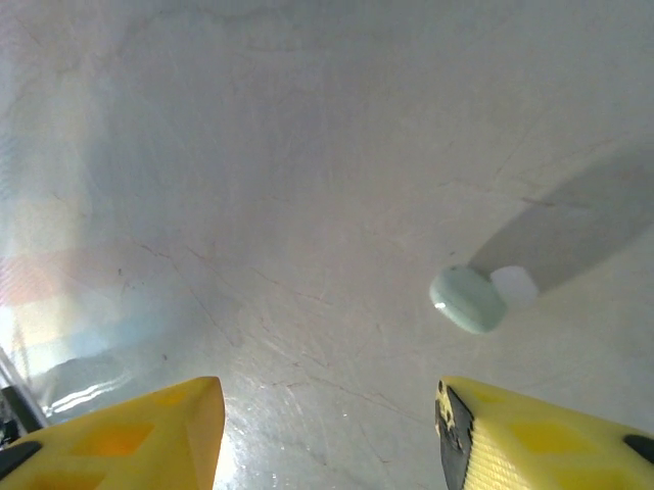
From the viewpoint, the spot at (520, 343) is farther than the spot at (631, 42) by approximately two centimetres.
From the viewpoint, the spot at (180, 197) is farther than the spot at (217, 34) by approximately three centimetres.
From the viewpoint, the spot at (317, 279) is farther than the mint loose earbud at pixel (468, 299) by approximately three centimetres.
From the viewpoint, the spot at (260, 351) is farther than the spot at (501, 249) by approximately seven centimetres.
